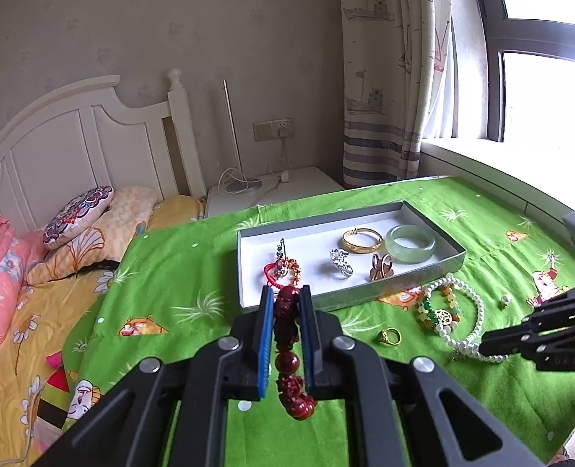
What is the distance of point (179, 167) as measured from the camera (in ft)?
3.484

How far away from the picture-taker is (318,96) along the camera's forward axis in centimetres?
107.4

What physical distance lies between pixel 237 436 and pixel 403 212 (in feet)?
1.373

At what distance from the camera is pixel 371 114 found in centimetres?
83.9

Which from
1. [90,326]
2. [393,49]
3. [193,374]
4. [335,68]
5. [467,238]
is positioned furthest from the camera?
[335,68]

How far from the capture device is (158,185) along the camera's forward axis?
41.74 inches

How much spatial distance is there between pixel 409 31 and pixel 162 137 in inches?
40.07

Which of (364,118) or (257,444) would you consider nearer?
(257,444)

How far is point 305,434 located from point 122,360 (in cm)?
21.8

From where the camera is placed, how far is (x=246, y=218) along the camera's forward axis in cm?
49.9

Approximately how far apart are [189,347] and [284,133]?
1.058 m

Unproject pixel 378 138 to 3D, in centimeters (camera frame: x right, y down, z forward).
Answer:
(33.6, -35.0, 87.1)

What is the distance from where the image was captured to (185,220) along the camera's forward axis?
89.7 cm

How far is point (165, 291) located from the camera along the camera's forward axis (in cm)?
33.8

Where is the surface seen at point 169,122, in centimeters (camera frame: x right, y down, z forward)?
(-50.8, -47.7, 95.6)

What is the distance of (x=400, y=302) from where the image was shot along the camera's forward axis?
0.913ft

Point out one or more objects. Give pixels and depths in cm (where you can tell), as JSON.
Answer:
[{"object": "gold bangle", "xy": [362, 240]}, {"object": "pale green jade bangle", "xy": [410, 243]}, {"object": "dark red bead bracelet", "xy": [288, 357]}, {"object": "shallow grey tray", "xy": [435, 267], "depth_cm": 28.3}, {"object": "red cord charm", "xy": [284, 269]}, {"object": "bench", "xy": [187, 324], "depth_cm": 28.3}]

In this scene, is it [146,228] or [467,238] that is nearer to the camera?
[467,238]
